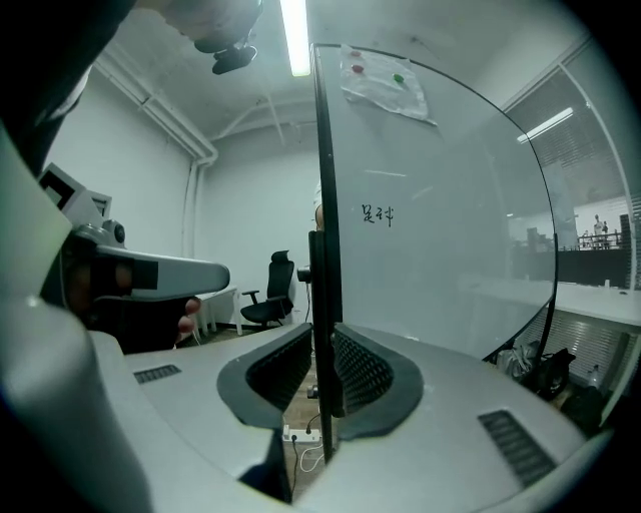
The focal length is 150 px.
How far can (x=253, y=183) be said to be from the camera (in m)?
2.00

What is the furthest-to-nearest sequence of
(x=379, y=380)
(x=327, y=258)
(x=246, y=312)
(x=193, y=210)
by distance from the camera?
(x=193, y=210) > (x=246, y=312) > (x=327, y=258) > (x=379, y=380)

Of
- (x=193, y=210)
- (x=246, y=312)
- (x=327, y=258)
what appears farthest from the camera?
(x=193, y=210)

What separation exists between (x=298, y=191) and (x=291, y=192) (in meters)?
0.10

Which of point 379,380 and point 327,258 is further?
point 327,258

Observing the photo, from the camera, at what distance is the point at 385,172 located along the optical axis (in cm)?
20.1

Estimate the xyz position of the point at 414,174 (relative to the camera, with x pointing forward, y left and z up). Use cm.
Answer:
(20.4, -14.9, 12.6)

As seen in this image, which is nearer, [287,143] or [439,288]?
[439,288]

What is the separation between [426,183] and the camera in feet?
0.67

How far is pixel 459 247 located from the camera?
208 mm

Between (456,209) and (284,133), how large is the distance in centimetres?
271.2

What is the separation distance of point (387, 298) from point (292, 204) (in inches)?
79.39

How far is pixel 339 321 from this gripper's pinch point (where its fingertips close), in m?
0.10

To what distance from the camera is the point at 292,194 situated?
2.02m

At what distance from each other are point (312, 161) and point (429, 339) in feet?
7.81

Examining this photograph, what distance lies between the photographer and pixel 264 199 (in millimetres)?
2001

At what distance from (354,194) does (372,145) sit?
0.309 ft

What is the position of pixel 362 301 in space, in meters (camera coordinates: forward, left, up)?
(0.196, -0.055, -0.065)

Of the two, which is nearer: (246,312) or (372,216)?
(372,216)

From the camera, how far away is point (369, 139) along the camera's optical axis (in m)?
0.20

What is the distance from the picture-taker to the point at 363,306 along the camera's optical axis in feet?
0.64

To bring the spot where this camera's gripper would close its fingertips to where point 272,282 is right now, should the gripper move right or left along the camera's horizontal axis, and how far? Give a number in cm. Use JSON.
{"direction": "left", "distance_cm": 62.6}

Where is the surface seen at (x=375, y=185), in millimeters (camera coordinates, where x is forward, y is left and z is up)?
(200, -77, 97)

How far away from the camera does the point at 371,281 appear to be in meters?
0.20

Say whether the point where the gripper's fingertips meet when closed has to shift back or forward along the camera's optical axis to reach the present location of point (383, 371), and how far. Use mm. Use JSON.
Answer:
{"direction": "back", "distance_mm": 52}

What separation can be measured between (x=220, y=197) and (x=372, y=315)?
8.375ft

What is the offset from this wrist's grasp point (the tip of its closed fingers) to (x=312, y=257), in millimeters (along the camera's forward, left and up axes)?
(81, 3, 48)
